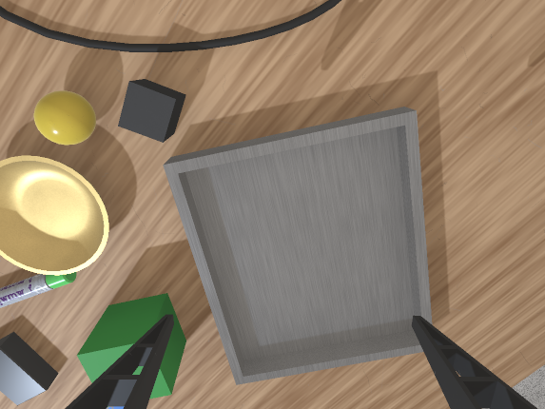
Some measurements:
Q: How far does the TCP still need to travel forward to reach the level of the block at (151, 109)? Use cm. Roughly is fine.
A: Estimated 6 cm.
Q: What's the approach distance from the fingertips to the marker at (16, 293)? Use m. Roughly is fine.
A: The marker at (16, 293): 0.07 m.
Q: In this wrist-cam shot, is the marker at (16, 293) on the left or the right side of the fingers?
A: Left!
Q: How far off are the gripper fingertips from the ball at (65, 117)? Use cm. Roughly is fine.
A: Roughly 15 cm.
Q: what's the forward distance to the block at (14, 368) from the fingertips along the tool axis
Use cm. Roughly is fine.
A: I'd say 7 cm.
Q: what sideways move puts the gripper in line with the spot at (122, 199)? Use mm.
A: Something like 106 mm to the left.
